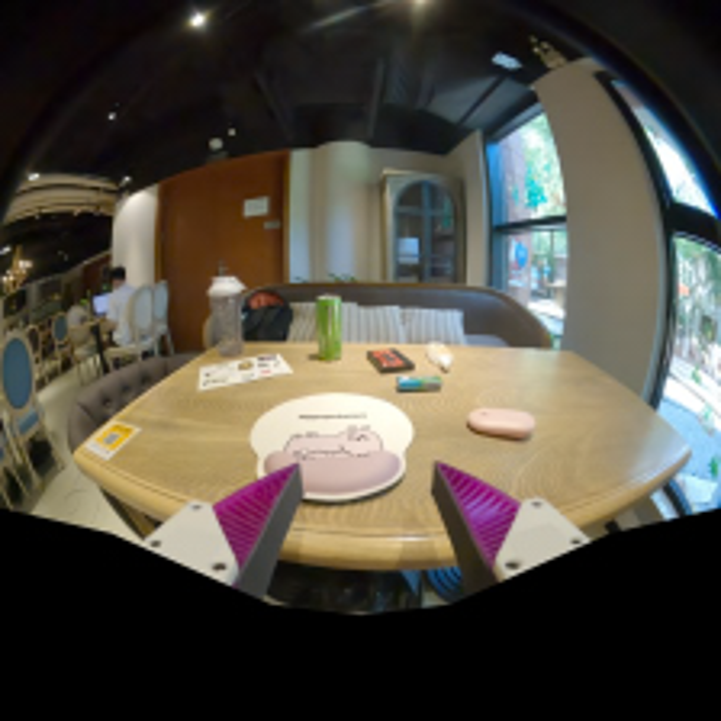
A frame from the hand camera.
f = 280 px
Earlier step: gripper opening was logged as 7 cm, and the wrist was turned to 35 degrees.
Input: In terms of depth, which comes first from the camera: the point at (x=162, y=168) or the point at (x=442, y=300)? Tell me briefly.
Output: That's the point at (x=442, y=300).
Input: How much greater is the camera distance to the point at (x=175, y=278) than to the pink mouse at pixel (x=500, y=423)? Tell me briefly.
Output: The point at (x=175, y=278) sits 2.53 metres further back.
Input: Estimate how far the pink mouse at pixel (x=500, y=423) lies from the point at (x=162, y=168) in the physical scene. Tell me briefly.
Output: Roughly 4.28 metres in a straight line.
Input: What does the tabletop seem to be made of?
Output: It seems to be made of light-coloured wood.
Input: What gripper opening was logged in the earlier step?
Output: 7 cm
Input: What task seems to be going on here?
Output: Perhaps picking up or moving tabletop items
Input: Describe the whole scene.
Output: A two-jawed gripper points at a table in what looks like a café, with a mouse pad, a green can, a clear bottle and a few small items on it. Behind the table are a cushioned bench, a brown door and a cabinet, with large windows on the right. Someone in a light top sits at the left in the background, near some chairs.
